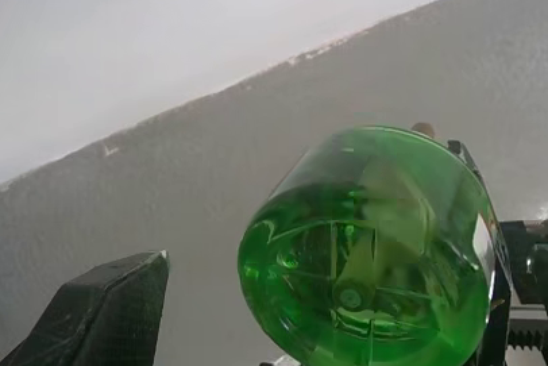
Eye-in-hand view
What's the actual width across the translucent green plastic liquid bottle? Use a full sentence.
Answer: To fit around the translucent green plastic liquid bottle, the fingers should spread 1.7 inches.
